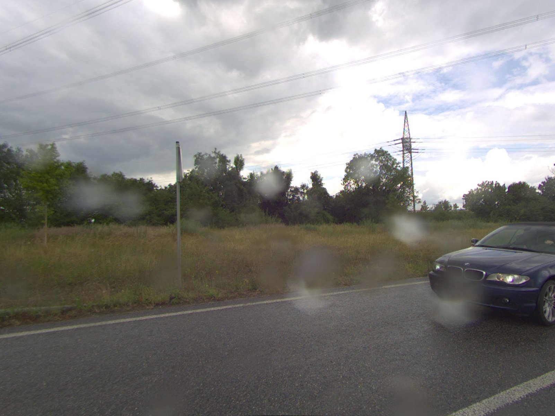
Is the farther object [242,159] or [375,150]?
[375,150]

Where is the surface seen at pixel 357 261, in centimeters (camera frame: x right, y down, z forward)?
(266, 170, 1131)

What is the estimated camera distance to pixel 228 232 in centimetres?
2458

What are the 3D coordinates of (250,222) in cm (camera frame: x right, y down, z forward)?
(-255, 127, 3219)

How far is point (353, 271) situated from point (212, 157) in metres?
36.9

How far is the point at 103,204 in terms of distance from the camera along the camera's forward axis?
29650 millimetres

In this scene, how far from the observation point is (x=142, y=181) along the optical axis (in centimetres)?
4215

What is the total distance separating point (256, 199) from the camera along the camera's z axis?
50.6 metres

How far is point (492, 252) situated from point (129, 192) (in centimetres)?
4126

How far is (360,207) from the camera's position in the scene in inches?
2234

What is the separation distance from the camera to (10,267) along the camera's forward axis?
910 cm

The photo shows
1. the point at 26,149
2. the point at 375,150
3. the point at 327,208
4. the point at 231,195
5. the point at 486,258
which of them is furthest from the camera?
the point at 327,208

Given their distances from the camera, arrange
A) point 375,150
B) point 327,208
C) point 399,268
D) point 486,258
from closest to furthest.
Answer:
point 486,258, point 399,268, point 375,150, point 327,208

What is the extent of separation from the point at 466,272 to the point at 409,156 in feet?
245

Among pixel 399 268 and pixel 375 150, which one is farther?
pixel 375 150

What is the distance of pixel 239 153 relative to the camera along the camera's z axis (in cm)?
4754

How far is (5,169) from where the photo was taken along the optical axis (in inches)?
1097

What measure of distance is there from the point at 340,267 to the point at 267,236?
12.4m

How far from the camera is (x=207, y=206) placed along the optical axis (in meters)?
34.3

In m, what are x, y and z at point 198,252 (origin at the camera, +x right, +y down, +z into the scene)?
(-3.11, 1.71, 13.58)

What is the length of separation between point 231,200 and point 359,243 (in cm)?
2579

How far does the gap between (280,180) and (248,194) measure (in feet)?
19.9

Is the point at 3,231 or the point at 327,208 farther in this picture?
the point at 327,208
